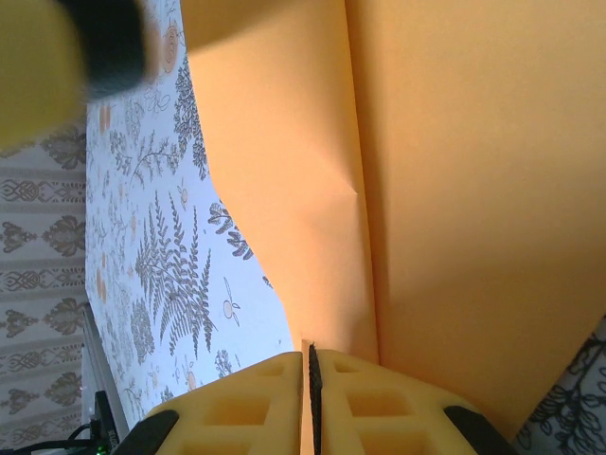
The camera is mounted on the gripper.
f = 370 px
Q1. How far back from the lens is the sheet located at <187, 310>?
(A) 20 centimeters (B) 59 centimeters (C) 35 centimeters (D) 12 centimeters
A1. A

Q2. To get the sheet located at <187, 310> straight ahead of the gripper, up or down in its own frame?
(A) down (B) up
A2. A

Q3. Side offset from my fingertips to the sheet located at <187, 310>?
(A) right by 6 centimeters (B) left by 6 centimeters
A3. B

